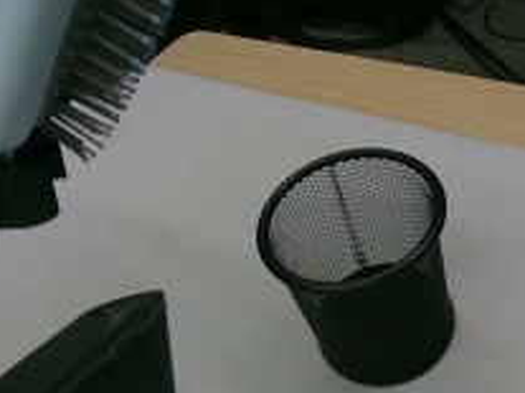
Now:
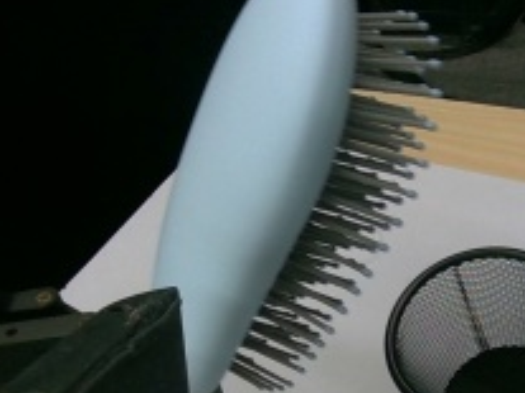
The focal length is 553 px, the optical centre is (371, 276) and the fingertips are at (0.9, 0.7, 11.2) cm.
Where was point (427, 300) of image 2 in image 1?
[302, 199]
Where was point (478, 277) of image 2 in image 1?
[354, 181]
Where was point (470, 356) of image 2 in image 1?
[349, 271]
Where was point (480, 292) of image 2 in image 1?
[356, 198]
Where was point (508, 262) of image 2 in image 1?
[381, 164]
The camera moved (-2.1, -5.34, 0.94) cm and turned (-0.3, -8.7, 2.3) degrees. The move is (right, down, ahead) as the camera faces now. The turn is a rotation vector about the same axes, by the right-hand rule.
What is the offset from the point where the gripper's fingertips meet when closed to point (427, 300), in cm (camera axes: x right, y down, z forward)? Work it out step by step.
Same point in image 1: (302, 199)
Lens distortion: small
Corrected for the turn = (302, 199) rotated by (0.3, 8.7, -2.3) degrees = (383, 198)
Disparity in y = 198 - 300 = -102 px
Pixels from centre = 198 - 276 = -78 px
Depth = (focal length × move down - pixels from centre × move ahead) / disparity = (553 × (-5.34) - (-78) × 0.94) / (-102) = (-2953.02 - (-73.32)) / (-102) = -2879.7 / (-102) = 28.2 cm
Right of the camera = (x - centre x) × depth / focal length = (427 - 371) × 28.2 / 553 = 2.9 cm
Down from the camera = (y - centre y) × depth / focal length = (300 - 276) × 28.2 / 553 = 1.2 cm
From the fingertips = (right, down, depth) - fingertips = (2.9, 1.2, 28.2) - (0.9, 0.7, 11.2) = (2.0, 0.5, 17.0) cm
Between the fingers? no
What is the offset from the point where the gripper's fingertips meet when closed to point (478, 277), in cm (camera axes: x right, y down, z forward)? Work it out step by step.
Same point in image 1: (354, 181)
Lens distortion: small
Corrected for the turn = (354, 181) rotated by (0.3, 8.7, -2.3) degrees = (434, 176)
Disparity in y = 176 - 277 = -101 px
Pixels from centre = 176 - 276 = -100 px
Depth = (focal length × move down - pixels from centre × move ahead) / disparity = (553 × (-5.34) - (-100) × 0.94) / (-101) = (-2953.02 - (-94)) / (-101) = -2859.02 / (-101) = 28.3 cm
Right of the camera = (x - centre x) × depth / focal length = (478 - 371) × 28.3 / 553 = 5.5 cm
Down from the camera = (y - centre y) × depth / focal length = (277 - 276) × 28.3 / 553 = 0.1 cm
From the fingertips = (right, down, depth) - fingertips = (5.5, 0.1, 28.3) - (0.9, 0.7, 11.2) = (4.6, -0.6, 17.1) cm
Between the fingers? no
